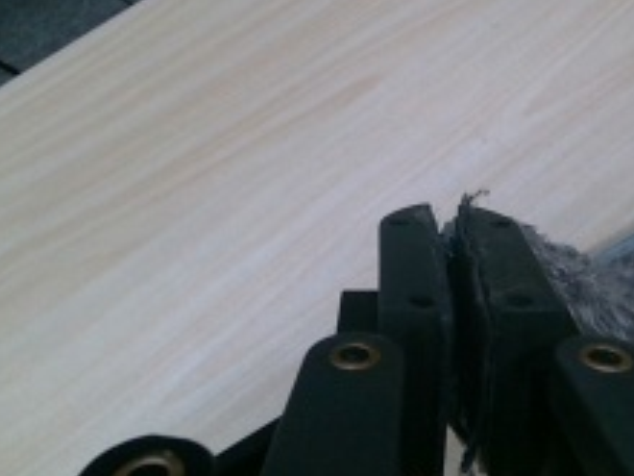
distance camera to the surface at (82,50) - 308 mm.
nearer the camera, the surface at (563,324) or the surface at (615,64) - The surface at (563,324).
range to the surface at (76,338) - 248 mm.
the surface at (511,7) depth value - 269 mm.
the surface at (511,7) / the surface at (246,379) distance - 194 mm.
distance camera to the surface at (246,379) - 228 mm.
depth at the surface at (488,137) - 245 mm.
